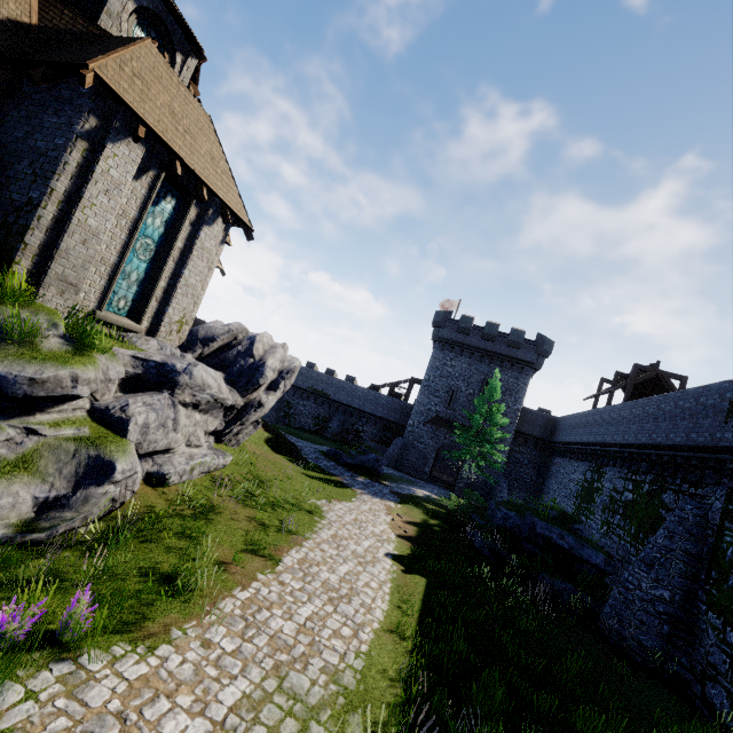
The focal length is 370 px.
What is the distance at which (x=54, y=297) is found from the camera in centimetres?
959

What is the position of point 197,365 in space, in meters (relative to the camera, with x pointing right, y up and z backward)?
(-5.40, 0.02, -11.72)

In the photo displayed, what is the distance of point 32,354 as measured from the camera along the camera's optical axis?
737 centimetres

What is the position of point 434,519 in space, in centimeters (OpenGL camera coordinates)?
(395, -886, -2123)

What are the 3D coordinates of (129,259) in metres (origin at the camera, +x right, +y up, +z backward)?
(-7.46, 3.38, -11.56)

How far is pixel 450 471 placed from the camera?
1711 inches

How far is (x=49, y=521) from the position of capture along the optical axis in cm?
727

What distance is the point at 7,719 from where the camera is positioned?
413cm

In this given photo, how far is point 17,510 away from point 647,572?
18448 mm

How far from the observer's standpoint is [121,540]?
7816 mm

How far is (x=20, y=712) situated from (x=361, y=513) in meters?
13.5

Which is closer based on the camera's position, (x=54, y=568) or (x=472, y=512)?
(x=54, y=568)

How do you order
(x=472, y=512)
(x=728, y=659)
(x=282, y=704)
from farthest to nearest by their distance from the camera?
(x=472, y=512), (x=728, y=659), (x=282, y=704)

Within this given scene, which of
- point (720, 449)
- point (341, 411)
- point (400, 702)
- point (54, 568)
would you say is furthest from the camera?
point (341, 411)

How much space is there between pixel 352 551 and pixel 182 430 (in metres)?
6.80

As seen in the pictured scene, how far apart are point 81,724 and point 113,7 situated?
18.6m

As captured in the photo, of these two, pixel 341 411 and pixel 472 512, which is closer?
pixel 472 512

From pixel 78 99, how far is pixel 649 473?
2537cm

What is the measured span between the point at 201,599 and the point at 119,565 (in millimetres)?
1694

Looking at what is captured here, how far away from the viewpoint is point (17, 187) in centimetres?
922

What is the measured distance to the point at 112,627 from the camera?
5.85 meters

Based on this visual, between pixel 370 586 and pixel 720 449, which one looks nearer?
pixel 370 586

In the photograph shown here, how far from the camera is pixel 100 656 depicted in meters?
5.20
